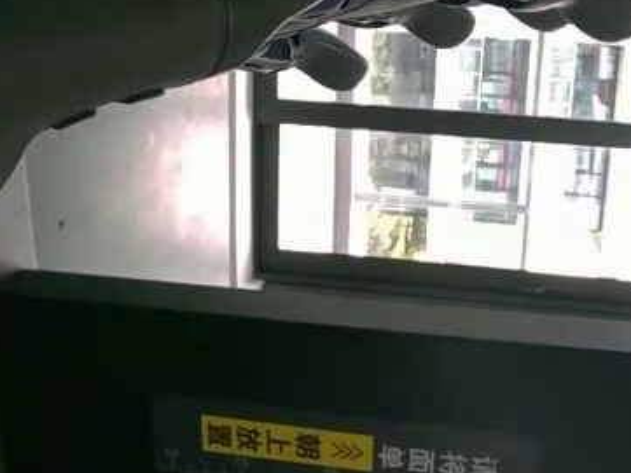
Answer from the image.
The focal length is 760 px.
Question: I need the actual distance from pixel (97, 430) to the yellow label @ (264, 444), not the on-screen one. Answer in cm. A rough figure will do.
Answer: 8

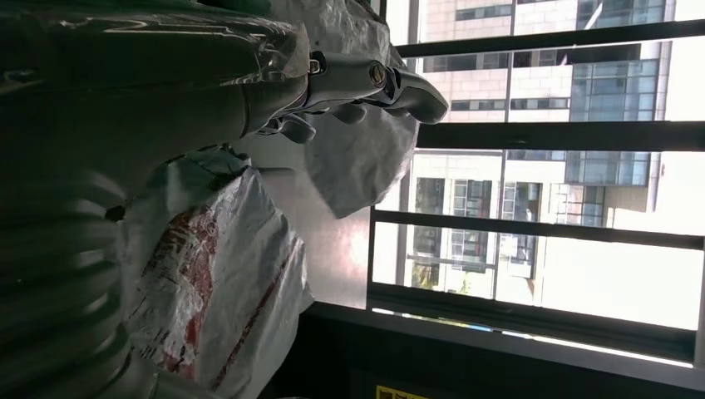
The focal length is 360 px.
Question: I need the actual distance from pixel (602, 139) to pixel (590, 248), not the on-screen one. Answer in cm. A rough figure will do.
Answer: 50

